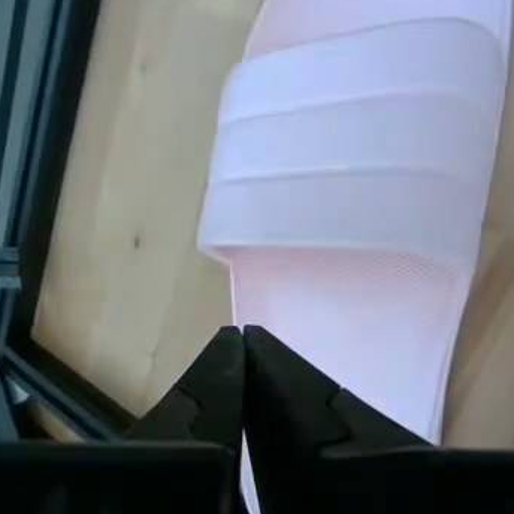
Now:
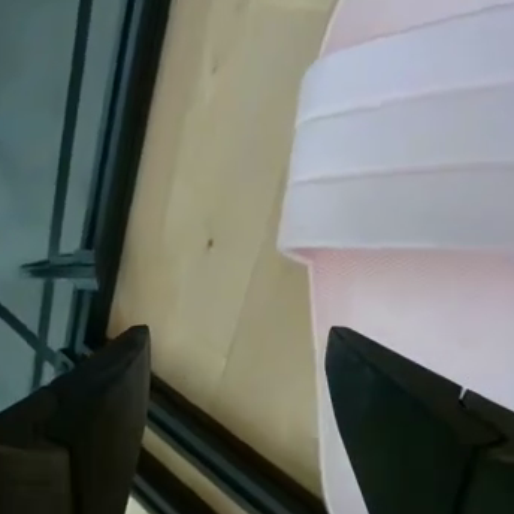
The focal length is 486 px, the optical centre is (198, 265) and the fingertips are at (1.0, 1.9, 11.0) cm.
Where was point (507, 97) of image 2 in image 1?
[401, 109]
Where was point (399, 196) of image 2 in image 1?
[309, 197]
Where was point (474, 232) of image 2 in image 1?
[373, 232]
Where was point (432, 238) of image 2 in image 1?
[336, 237]
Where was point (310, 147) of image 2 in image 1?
[230, 148]
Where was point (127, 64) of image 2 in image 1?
[56, 56]
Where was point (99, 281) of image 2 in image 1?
[22, 280]
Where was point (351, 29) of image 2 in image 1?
[271, 36]
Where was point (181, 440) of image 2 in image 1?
[106, 442]
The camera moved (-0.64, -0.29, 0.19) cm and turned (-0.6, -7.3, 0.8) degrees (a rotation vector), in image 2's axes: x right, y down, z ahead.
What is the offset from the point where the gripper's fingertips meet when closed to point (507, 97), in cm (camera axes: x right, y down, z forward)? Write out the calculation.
Match in image 1: (401, 109)
Lens distortion: small
Without the rotation = (401, 109) rotated by (0.6, 7.3, -0.8) degrees = (477, 90)
Parallax in x = 477 − 507 = -30 px
Pixels from centre = 477 − 198 = 279 px
Depth = (focal length × move right − pixels from centre × move ahead) / parallax = (486 × (-0.64) − 279 × 0.19) / (-30) = (-311.04 − 53.01) / (-30) = -364.05 / (-30) = 12.1 cm
Right of the camera = (x − centre x) × depth / focal length = (507 − 198) × 12.1 / 486 = 7.7 cm
Down from the camera = (y − centre y) × depth / focal length = (97 − 265) × 12.1 / 486 = -4.2 cm
Offset = (right, down, depth) − fingertips = (7.7, -4.2, 12.1) − (1.0, 1.9, 11.0) = (6.7, -6.1, 1.1) cm
Between the fingers? no
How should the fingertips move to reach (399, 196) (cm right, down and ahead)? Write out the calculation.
Match in image 1: (309, 197)
Lens distortion: small
Without the rotation = (309, 197) rotated by (0.6, 7.3, -0.8) degrees = (376, 187)
Parallax in x = 376 − 399 = -23 px
Pixels from centre = 376 − 198 = 178 px
Depth = (focal length × move right − pixels from centre × move ahead) / parallax = (486 × (-0.64) − 178 × 0.19) / (-23) = (-311.04 − 33.82) / (-23) = -344.86 / (-23) = 15.0 cm
Right of the camera = (x − centre x) × depth / focal length = (399 − 198) × 15.0 / 486 = 6.2 cm
Down from the camera = (y − centre y) × depth / focal length = (196 − 265) × 15.0 / 486 = -2.1 cm
Offset = (right, down, depth) − fingertips = (6.2, -2.1, 15.0) − (1.0, 1.9, 11.0) = (5.2, -4.0, 4.0) cm
Between the fingers? no
